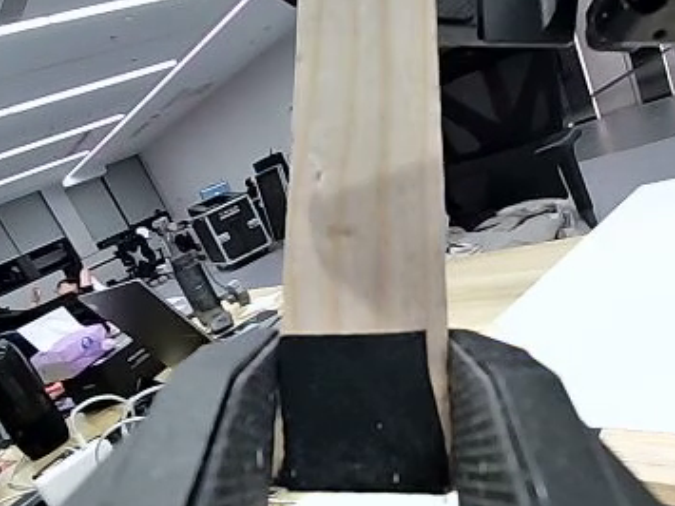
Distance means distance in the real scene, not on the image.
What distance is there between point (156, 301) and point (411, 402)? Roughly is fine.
Taking depth into account, point (156, 301) and point (411, 402) are 0.81m apart.

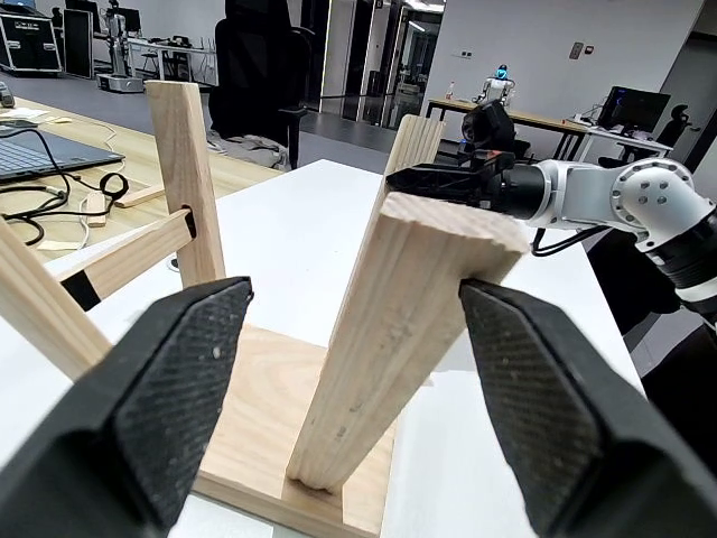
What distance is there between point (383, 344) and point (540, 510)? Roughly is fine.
Taking depth into account, point (383, 344) and point (540, 510) are 0.06m apart.

